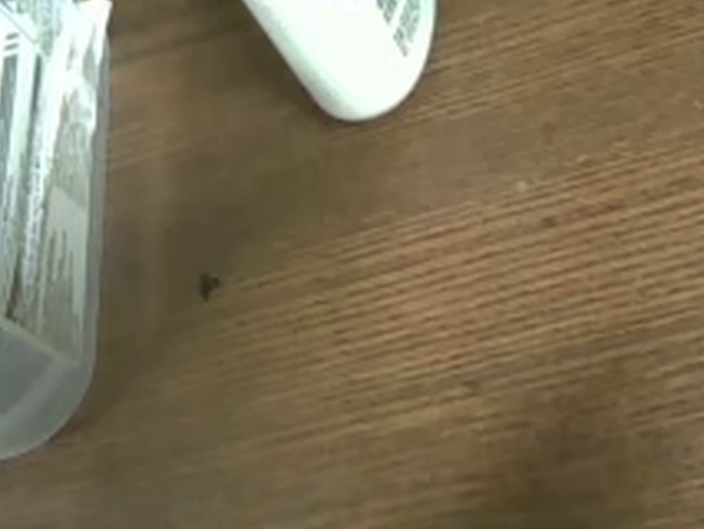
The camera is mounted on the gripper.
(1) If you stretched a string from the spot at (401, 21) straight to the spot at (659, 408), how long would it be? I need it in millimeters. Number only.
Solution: 92
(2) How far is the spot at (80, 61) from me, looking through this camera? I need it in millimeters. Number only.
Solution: 247
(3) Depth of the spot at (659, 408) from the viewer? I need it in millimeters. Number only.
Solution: 186
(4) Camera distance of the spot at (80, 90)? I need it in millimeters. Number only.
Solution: 245
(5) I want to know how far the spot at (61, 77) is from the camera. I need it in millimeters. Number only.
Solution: 237
